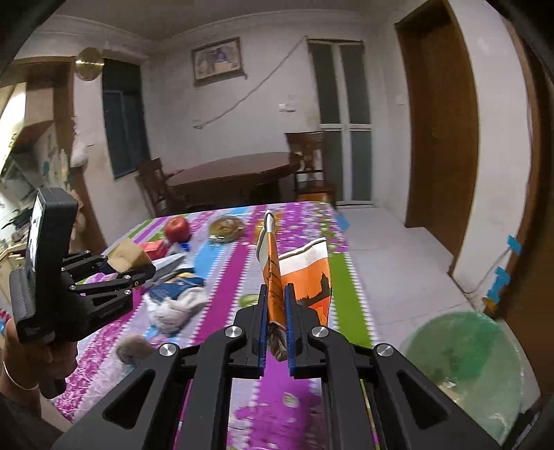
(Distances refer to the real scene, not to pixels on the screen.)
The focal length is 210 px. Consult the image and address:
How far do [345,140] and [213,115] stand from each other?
158.6 cm

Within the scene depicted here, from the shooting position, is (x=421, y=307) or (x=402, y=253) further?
(x=402, y=253)

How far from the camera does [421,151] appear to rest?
156.8 cm

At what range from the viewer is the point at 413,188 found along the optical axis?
175.2cm

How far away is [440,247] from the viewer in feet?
5.112

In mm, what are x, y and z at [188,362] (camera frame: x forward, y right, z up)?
(63, -32, -46)

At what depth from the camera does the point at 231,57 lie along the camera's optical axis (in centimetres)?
175.1

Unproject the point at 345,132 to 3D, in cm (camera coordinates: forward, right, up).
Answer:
(220.8, 81.8, 123.0)

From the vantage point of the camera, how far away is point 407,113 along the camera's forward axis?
151.8 cm

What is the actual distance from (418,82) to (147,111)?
10.035 feet

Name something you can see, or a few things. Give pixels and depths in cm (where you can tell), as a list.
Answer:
- blue packet (179, 285): 35.9 cm
- green-lined trash bin (464, 367)

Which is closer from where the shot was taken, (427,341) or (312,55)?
(427,341)

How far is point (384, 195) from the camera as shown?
2.420m

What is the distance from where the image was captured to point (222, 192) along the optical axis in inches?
55.44

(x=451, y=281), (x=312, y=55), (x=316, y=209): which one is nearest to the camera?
(x=316, y=209)

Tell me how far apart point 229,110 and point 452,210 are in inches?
99.37

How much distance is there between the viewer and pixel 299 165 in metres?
1.531

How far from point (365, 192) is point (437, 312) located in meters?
1.862
